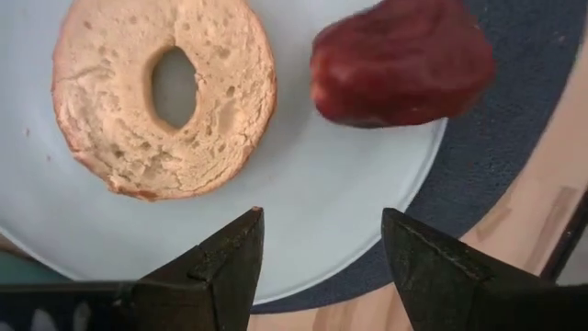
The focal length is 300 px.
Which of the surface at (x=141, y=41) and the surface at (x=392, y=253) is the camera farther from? That would be the surface at (x=141, y=41).
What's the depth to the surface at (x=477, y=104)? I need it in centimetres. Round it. About 19 cm.
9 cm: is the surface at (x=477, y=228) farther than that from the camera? Yes
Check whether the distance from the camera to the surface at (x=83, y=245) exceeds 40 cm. No
